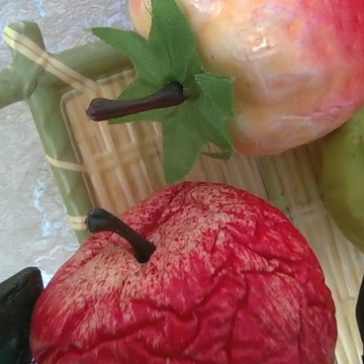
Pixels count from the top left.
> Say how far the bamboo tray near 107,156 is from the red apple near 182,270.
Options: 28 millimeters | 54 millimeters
54 millimeters
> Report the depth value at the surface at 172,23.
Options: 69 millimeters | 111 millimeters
69 millimeters
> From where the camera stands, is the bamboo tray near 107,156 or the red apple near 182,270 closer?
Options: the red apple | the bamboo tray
the red apple
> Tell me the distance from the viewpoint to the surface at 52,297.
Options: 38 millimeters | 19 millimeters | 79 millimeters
79 millimeters
